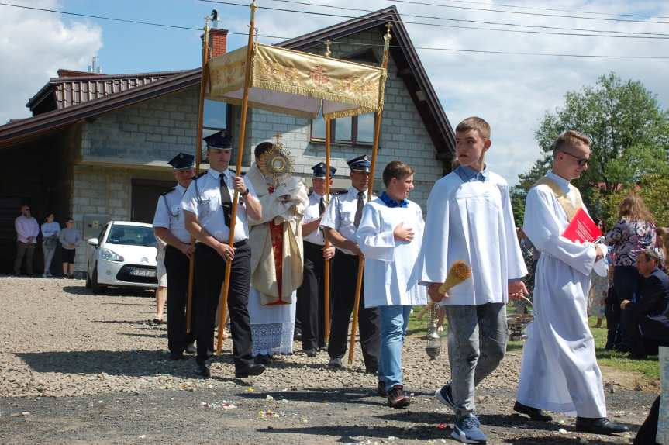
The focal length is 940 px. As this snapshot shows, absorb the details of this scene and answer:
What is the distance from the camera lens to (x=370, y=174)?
32.0 feet

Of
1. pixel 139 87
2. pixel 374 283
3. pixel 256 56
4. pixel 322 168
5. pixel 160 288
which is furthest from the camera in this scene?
pixel 139 87

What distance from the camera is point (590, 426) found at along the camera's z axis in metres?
6.39

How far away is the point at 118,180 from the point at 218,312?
50.0ft

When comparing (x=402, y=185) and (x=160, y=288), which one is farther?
(x=160, y=288)

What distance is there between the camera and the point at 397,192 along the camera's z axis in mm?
7832

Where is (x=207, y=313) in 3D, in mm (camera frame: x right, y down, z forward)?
(-1179, 844, 8727)

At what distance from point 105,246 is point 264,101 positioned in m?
10.6

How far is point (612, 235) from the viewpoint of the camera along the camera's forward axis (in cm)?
1176

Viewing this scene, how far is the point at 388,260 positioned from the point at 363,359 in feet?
9.41

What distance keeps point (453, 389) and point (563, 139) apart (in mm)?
2048

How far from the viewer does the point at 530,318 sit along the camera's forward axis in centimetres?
1127

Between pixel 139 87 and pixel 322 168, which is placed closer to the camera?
pixel 322 168

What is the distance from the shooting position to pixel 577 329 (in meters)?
6.49

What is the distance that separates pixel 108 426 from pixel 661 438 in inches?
138

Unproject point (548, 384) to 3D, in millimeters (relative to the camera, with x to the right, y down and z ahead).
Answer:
(1509, 1145, 6637)

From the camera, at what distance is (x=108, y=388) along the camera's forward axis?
25.8ft

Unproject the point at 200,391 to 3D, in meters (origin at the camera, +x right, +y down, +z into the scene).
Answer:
(-1.11, 1.41, 7.82)

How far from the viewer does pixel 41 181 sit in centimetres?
3125

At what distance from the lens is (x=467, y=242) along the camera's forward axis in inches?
245

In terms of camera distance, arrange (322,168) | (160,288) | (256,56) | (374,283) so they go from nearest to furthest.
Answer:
(374,283)
(256,56)
(322,168)
(160,288)

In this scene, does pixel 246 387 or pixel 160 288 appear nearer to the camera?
pixel 246 387

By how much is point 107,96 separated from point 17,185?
7.37 metres
